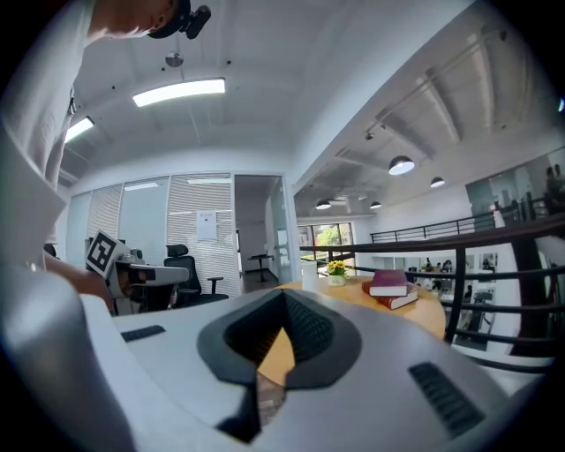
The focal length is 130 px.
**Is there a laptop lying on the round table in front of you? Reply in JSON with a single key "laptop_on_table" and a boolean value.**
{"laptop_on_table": false}

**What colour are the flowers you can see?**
Bright yellow

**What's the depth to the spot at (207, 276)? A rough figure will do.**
approx. 175 cm

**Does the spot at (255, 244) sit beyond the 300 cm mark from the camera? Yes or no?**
yes

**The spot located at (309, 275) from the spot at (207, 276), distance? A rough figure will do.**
approx. 178 cm

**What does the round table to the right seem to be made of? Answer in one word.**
Wood

